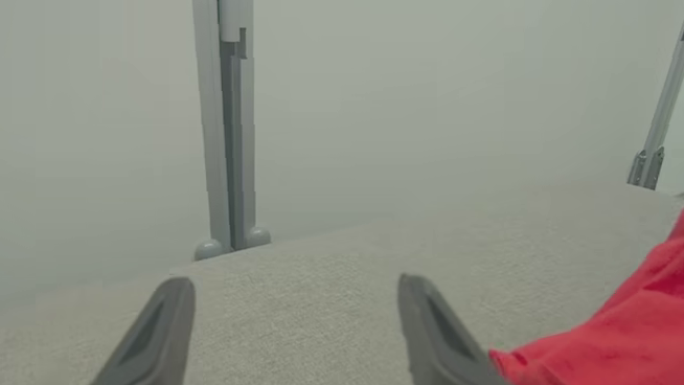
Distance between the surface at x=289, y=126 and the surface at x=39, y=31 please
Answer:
0.312 m
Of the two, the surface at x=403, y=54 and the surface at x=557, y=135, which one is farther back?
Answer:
the surface at x=557, y=135
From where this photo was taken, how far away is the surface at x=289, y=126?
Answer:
0.697 m
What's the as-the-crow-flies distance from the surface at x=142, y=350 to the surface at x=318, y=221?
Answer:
0.696 m
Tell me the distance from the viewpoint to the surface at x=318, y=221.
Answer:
0.775 m
